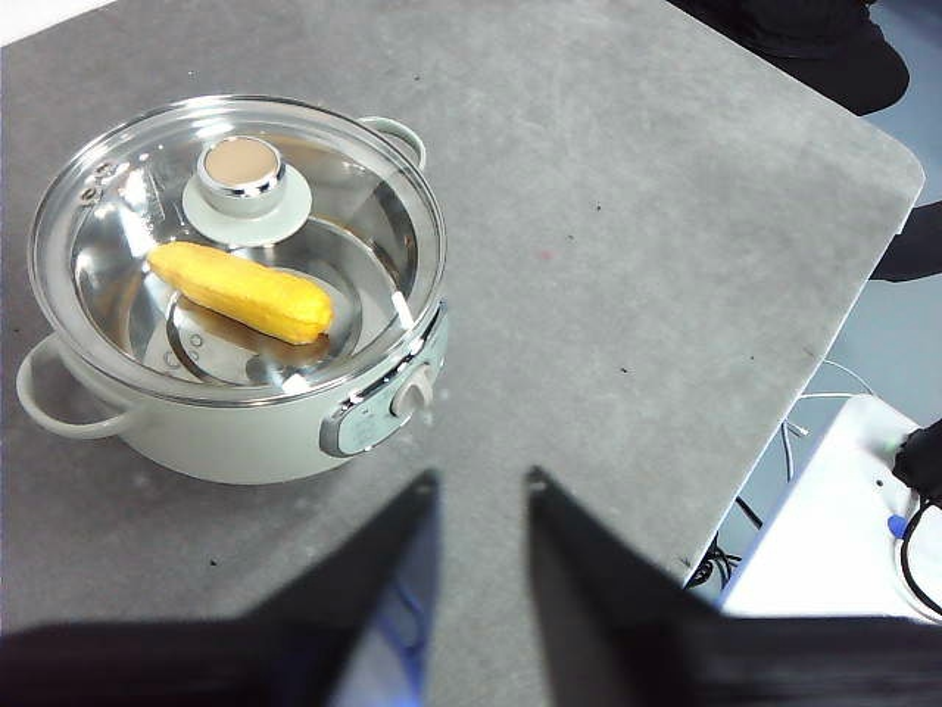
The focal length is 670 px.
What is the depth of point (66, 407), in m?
0.478
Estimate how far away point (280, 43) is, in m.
0.710
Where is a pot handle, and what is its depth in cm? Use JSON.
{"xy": [44, 349], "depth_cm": 37.1}
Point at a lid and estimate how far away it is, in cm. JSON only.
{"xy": [280, 183], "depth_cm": 37.3}
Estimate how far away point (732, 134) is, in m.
0.751
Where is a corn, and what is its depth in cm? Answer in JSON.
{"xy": [283, 305], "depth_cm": 45.4}
